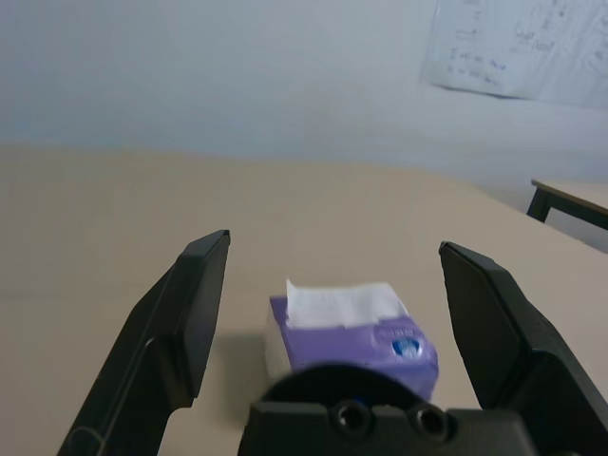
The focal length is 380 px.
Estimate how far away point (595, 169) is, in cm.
130.8
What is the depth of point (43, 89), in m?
0.829
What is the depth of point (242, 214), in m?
0.616
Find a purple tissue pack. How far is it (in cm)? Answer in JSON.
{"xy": [391, 347], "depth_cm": 26.7}
